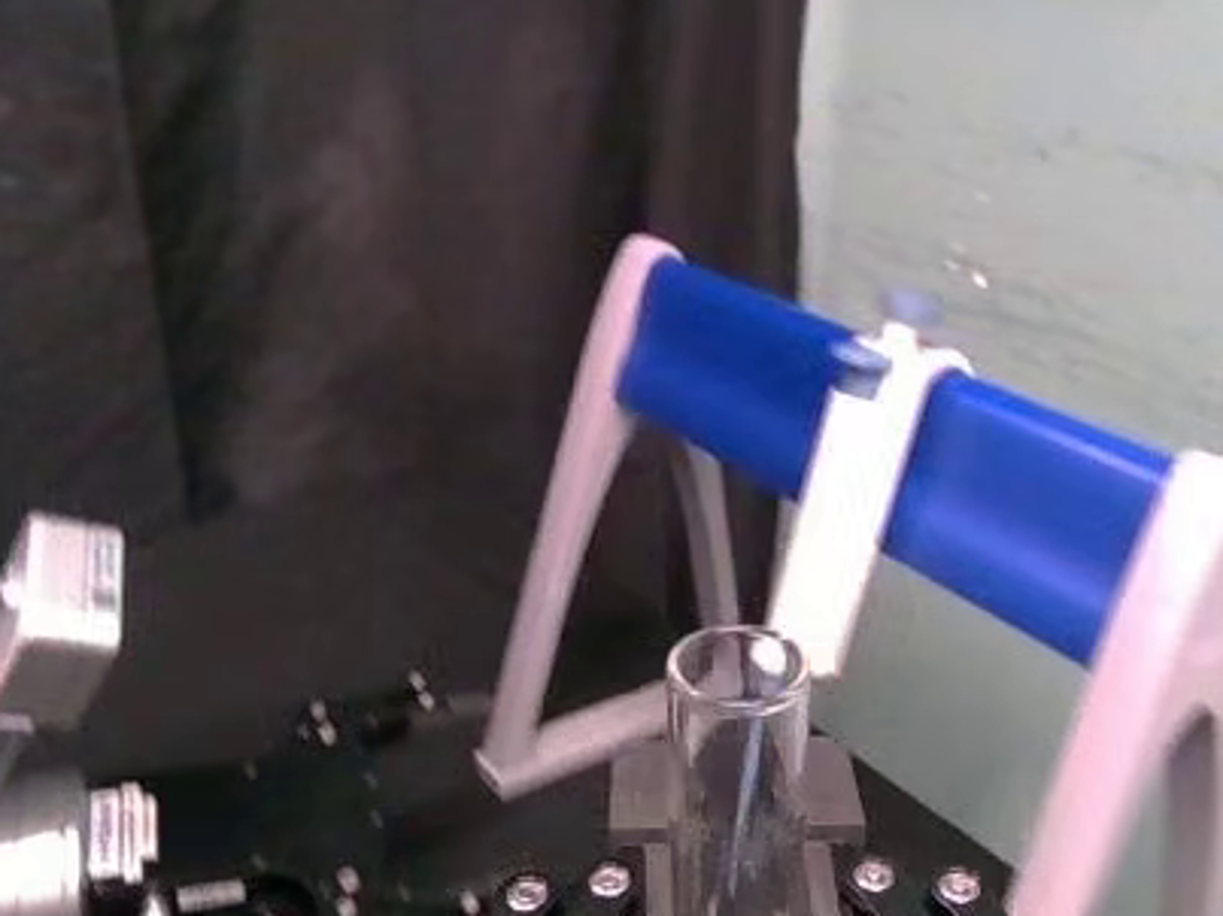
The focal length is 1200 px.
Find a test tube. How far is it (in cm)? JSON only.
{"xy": [738, 723], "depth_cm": 14.0}
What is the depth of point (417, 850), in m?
0.56
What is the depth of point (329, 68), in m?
0.76
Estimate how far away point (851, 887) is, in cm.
13.9
